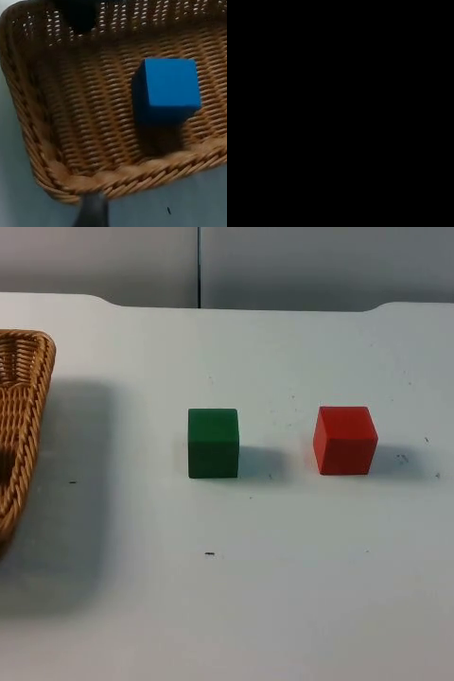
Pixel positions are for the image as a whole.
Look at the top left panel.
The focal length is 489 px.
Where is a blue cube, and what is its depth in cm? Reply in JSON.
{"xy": [168, 88], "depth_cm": 44.6}
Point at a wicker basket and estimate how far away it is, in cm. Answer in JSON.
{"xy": [65, 157], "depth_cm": 46.5}
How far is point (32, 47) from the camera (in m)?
0.481
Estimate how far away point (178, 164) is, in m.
0.421
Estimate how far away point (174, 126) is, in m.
0.494
